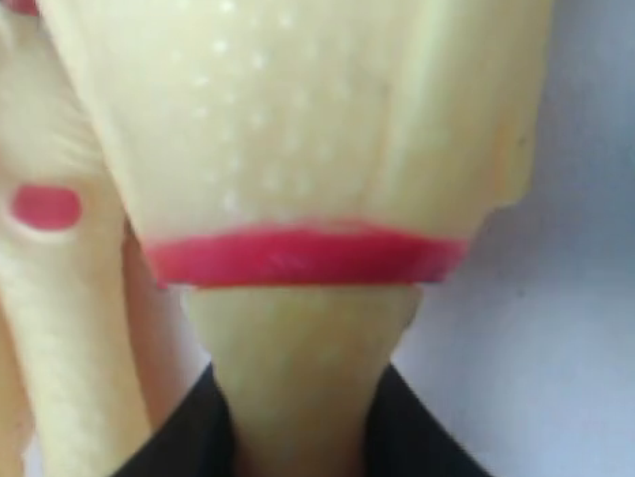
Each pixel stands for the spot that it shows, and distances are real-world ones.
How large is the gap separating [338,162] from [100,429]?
0.111 meters

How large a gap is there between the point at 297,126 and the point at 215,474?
0.149ft

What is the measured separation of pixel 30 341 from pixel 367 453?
98 mm

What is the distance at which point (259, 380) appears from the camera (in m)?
0.089

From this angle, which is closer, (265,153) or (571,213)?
(265,153)

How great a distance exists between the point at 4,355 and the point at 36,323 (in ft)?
0.043

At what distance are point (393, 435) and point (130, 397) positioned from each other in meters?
0.098

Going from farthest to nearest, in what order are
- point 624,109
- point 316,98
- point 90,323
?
point 90,323 > point 624,109 > point 316,98

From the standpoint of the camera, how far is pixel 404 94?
0.081 metres

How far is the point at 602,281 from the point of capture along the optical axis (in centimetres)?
14.2

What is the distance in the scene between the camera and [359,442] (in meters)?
0.094

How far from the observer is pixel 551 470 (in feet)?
0.480

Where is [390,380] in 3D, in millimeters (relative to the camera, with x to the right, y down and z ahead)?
(11, 22, 105)

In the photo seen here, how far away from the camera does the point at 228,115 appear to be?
0.258 feet

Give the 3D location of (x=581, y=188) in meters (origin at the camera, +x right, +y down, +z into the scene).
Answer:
(0.055, -0.010, 0.143)

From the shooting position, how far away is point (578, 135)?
14.3 centimetres

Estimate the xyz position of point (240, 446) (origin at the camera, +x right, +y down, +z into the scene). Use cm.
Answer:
(-1.1, 2.9, 9.4)

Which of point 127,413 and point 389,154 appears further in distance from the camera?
point 127,413

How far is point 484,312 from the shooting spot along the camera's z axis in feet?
0.496

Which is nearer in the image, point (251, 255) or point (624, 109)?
point (251, 255)

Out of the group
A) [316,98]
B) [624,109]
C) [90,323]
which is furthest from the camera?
[90,323]

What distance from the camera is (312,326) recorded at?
0.087 metres

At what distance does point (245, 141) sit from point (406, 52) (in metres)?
0.022
